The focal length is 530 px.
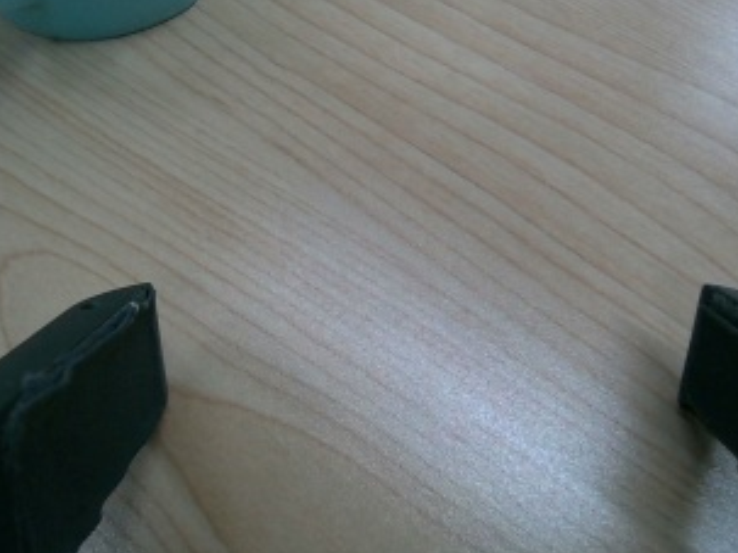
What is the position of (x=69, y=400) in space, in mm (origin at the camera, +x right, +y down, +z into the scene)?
(-35, 14, 61)

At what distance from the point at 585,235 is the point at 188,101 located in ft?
0.321

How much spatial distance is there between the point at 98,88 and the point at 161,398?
8.5 centimetres

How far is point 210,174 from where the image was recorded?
11.9cm

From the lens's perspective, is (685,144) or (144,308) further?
(685,144)

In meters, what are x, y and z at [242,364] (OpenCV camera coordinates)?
(-0.024, 0.017, 0.100)

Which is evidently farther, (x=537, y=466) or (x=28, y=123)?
(x=28, y=123)

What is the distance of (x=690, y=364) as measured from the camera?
0.082 meters

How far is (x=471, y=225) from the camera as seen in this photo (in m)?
0.112

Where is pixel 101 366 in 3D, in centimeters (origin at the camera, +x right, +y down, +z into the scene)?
(-3.4, 1.2, 6.7)

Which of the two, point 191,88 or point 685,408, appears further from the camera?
point 191,88

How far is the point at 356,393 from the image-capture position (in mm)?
97

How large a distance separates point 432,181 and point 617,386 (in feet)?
0.184

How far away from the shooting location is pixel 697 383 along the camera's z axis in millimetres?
81

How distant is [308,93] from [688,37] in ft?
0.331

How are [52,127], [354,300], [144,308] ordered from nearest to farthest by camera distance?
[144,308] < [354,300] < [52,127]

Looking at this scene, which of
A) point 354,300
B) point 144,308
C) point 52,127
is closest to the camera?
point 144,308

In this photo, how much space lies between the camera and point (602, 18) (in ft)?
0.461

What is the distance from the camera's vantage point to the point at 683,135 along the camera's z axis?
0.123m

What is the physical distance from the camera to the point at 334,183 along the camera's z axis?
0.386 feet

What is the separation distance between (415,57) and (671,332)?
88 mm

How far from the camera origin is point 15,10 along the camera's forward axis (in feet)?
0.413

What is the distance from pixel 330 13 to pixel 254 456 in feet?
0.376
